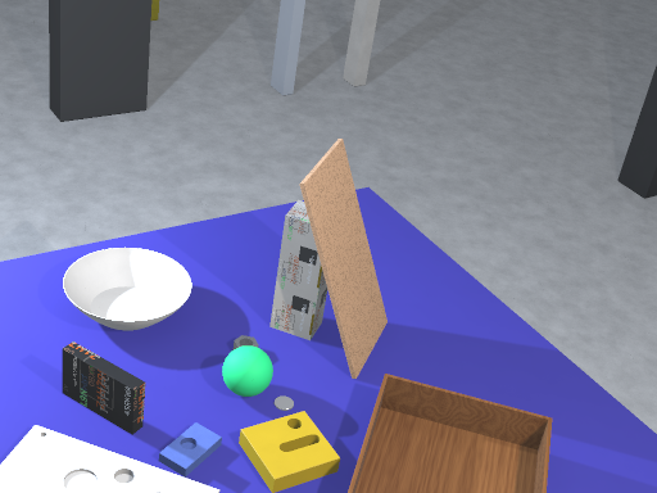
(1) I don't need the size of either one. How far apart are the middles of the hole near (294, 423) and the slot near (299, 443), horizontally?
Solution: about 3.0 cm
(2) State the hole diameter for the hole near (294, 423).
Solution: about 1.6 cm
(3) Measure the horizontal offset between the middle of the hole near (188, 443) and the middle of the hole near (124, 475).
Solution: about 7.8 cm
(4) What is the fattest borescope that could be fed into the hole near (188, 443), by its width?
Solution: about 1.7 cm
